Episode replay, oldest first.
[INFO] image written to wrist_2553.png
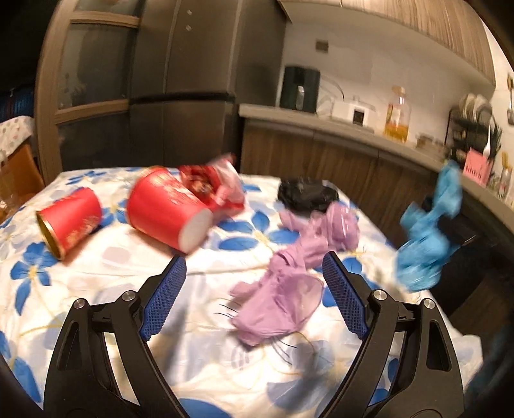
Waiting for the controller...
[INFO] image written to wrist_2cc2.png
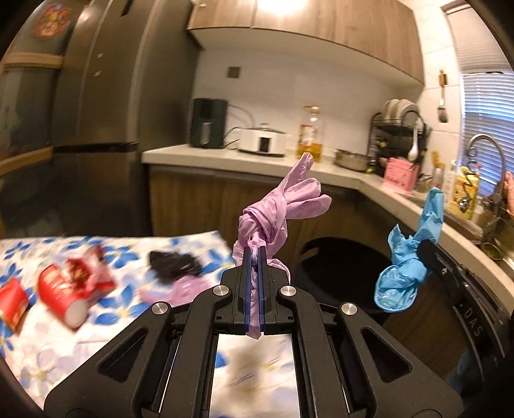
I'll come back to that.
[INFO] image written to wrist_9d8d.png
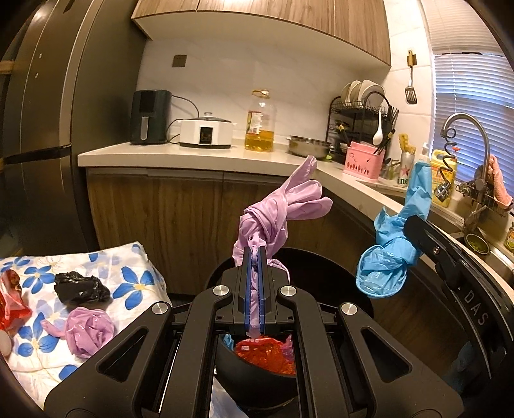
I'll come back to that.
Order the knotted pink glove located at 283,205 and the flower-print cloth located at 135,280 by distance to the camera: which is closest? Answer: Out of the knotted pink glove located at 283,205 and the flower-print cloth located at 135,280, closest to the camera is the knotted pink glove.
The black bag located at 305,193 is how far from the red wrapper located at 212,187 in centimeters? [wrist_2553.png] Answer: The direct distance between the red wrapper located at 212,187 and the black bag located at 305,193 works out to 14.3 cm.
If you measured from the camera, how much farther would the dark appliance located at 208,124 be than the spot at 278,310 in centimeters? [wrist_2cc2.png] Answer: The distance from the camera to the dark appliance located at 208,124 exceeds that to the spot at 278,310 by 91.9 cm.
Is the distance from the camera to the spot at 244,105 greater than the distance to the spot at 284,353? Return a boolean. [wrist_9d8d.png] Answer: true
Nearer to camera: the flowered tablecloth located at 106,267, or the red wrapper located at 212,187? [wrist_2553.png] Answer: Comparing the flowered tablecloth located at 106,267 and the red wrapper located at 212,187, the smaller distance from the camera belongs to the flowered tablecloth.
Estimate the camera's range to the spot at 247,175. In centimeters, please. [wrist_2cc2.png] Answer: The camera sees the spot at 247,175 at a depth of 80.8 cm.
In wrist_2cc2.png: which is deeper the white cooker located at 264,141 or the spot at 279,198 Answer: Of the white cooker located at 264,141 and the spot at 279,198, the one sitting further away is the white cooker located at 264,141.
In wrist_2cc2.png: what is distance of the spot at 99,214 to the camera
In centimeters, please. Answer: Seen from the camera, the spot at 99,214 lies at a depth of 75.0 cm.
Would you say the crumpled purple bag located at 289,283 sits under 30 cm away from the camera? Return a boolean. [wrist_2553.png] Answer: true
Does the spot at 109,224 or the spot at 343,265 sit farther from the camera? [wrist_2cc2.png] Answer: Comparing the spot at 109,224 with the spot at 343,265, the object at greater depth is the spot at 109,224.
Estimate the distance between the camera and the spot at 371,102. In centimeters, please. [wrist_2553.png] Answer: The spot at 371,102 sits 99.7 cm from the camera.
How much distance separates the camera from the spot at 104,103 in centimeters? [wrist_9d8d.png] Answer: The spot at 104,103 appears at a camera distance of 64.0 cm.
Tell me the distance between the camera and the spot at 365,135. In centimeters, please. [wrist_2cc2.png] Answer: The z-distance from the camera to the spot at 365,135 is 122.5 cm.
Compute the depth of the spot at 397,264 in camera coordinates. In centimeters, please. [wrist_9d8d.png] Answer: The picture puts the spot at 397,264 at a depth of 10.8 cm.
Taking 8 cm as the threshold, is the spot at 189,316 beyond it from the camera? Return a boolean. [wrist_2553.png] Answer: true
